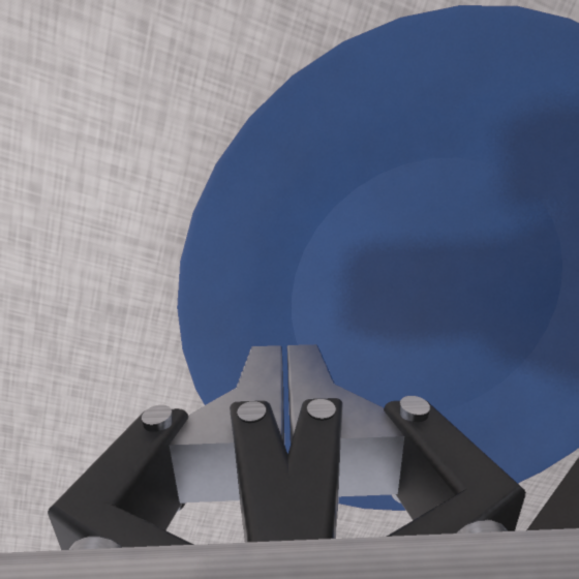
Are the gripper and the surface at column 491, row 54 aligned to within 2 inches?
no
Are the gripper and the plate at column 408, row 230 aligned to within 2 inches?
no
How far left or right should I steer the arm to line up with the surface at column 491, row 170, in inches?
Just about 3.9 inches to the right.
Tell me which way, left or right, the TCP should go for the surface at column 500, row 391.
Right, judging by the image.
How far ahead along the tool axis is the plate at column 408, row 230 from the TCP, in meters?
0.108 meters more.
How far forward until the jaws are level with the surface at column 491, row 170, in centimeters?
Close to 11.0 centimeters.
